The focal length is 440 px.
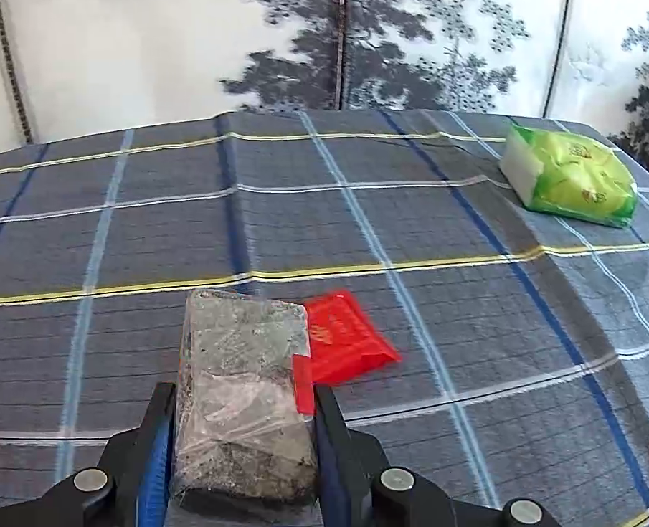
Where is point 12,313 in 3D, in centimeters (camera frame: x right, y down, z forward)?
(-21.1, 3.3, 24.5)

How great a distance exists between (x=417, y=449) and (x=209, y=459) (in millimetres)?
152

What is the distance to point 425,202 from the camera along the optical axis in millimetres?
385

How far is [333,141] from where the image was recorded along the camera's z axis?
46.4 cm

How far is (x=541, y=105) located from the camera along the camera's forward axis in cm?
82.6

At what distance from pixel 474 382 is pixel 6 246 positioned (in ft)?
1.197

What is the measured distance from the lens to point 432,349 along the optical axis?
26.0 cm

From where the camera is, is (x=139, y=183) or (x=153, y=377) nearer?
(x=153, y=377)

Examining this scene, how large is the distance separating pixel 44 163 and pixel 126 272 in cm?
23.4

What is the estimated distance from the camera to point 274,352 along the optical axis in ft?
0.358

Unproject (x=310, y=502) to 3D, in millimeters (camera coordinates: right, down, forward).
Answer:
(-1, 54, 89)

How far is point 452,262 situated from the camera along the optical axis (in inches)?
12.78

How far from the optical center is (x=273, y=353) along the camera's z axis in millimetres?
109

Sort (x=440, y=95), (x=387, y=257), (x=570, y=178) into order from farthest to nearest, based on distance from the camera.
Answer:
1. (x=440, y=95)
2. (x=570, y=178)
3. (x=387, y=257)

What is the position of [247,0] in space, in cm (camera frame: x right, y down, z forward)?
(-9.2, -37.1, 53.5)

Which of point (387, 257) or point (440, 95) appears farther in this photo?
point (440, 95)

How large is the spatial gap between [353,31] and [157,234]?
0.467 meters

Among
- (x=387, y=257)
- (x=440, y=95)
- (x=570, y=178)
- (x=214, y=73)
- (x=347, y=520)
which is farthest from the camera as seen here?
(x=440, y=95)

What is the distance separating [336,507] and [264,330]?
0.173ft

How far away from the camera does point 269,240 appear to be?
12.78 inches

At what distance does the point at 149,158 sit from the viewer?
0.418 metres

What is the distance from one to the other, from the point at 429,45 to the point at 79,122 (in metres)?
0.574
